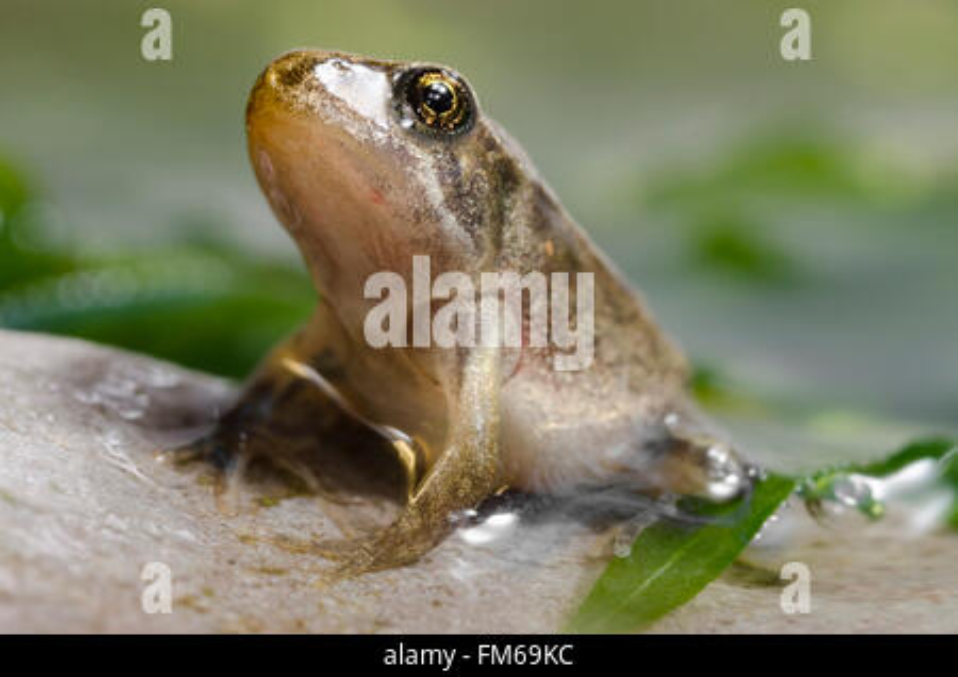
| camera range to the frog | 3.9 centimeters |
